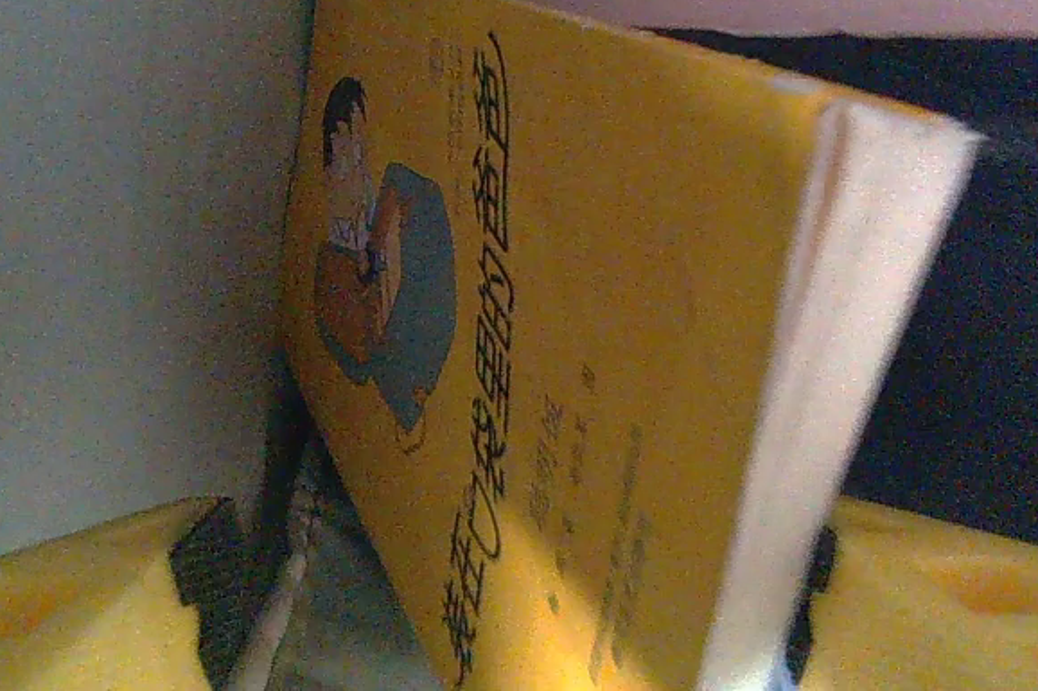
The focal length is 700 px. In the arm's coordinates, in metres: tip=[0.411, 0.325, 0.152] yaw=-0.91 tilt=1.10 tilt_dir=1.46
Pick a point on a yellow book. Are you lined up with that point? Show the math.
Yellow book: pixel (577, 370)
Spot straight below the gripper: (601, 515)
Gap right in the picture ≈ 0.000 m
Gap up in the picture ≈ 0.021 m
Picture right, in the arm's axes = (cos(yaw), sin(yaw)) = (cos(-0.91), sin(-0.91)) = (0.614, -0.790)
Picture up, in the arm's axes = (-sin(yaw), cos(yaw)) = (0.790, 0.614)
Move = gap right × picture right + gap up × picture up = 0.000 × (0.614, -0.790) + 0.021 × (0.790, 0.614) = (0.017, 0.013) m
Goal = tip + move = (0.411, 0.325) + (0.017, 0.013) = (0.428, 0.338) m
Distance to move = √(0.017² + 0.013²) = 0.021 m
Lined up (within 0.02 m)? 0.021 ≥ 0.02, so no
